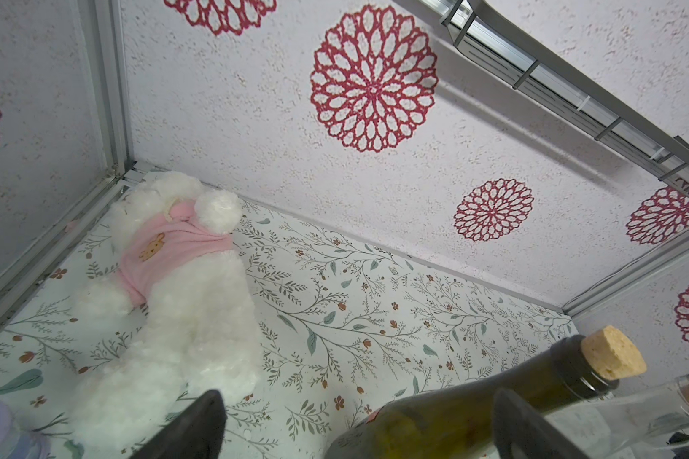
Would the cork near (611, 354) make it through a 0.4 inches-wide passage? No
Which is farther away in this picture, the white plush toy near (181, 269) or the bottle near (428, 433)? The white plush toy
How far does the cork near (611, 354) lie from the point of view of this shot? Approx. 13.2 centimetres
